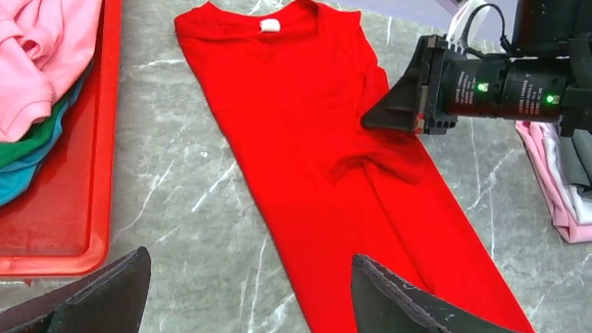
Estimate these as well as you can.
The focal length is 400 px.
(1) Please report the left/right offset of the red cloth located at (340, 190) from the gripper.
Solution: 9 centimetres right
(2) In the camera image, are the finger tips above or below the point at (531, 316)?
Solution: above
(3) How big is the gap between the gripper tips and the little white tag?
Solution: 43 centimetres
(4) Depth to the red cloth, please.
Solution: 45 centimetres
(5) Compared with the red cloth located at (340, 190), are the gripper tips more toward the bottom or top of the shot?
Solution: bottom
